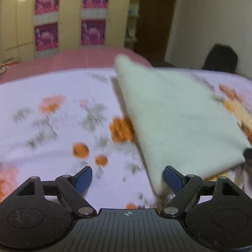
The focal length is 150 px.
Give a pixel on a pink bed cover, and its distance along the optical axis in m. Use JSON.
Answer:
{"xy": [82, 60], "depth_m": 1.203}

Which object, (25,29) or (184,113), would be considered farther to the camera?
(25,29)

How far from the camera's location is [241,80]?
544 mm

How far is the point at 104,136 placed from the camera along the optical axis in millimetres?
200

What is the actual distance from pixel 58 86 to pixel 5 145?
17.7cm

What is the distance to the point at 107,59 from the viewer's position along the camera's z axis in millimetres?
1264

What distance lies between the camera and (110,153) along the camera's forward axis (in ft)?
0.590

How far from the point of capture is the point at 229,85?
43.5cm

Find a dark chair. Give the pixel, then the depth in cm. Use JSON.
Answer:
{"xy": [221, 58], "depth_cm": 160.0}

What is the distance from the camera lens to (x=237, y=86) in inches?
17.73

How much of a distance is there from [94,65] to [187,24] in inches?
90.98

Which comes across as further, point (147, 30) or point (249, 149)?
point (147, 30)

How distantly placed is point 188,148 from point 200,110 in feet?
0.295

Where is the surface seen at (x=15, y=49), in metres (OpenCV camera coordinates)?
(-1.636, -1.179, 1.483)

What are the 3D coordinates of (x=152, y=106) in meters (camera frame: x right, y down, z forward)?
(0.037, -0.027, 0.199)

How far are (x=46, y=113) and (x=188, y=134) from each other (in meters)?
0.224

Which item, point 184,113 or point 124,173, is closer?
point 124,173

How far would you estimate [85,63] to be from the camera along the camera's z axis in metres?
1.143

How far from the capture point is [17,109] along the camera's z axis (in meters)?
0.220

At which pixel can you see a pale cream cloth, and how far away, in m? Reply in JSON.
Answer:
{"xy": [177, 120], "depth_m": 0.190}

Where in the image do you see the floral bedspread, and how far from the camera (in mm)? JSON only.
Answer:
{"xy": [31, 120], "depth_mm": 205}
